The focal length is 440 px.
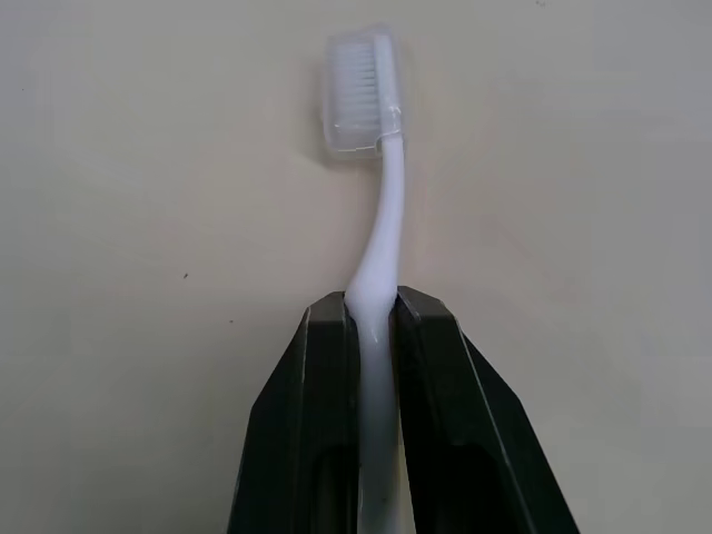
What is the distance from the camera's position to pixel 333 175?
0.388 ft

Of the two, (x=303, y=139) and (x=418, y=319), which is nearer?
(x=418, y=319)

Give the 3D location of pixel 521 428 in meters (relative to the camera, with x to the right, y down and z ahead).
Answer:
(0.023, 0.022, 0.060)

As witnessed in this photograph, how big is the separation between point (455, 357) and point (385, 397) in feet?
0.061

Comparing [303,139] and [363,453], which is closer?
[363,453]

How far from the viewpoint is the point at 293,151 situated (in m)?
0.121

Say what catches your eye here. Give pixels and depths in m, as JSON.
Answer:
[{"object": "white toothbrush", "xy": [391, 206], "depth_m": 0.099}]

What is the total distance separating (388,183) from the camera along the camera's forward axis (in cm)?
10.2

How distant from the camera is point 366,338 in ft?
0.272

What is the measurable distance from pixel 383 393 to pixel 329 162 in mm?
66

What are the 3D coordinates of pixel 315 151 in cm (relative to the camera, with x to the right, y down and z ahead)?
(-1.0, -3.1, 12.1)

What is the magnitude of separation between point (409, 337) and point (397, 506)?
0.106 feet

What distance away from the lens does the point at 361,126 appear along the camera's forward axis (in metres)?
0.107

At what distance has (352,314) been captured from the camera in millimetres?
85

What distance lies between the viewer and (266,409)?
0.063m

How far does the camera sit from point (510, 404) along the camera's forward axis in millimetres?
63
